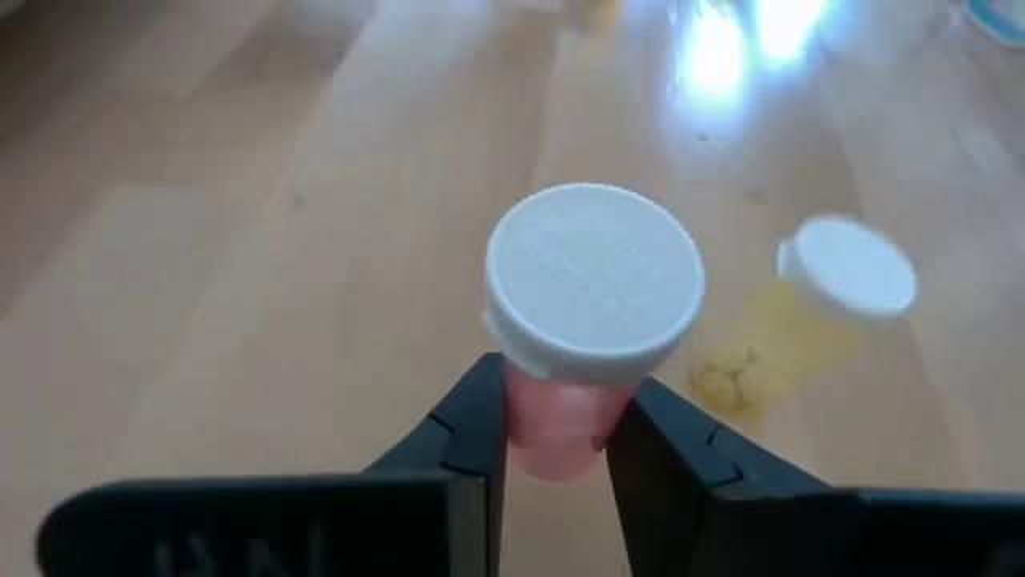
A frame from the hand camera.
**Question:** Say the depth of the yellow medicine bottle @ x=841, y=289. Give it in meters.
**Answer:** Roughly 0.115 m.

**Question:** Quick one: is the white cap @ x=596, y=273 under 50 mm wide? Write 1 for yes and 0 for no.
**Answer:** 1

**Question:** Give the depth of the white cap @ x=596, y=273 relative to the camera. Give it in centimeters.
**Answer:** Roughly 7.0 cm.

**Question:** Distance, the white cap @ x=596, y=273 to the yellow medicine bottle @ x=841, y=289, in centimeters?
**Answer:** Roughly 7.7 cm.

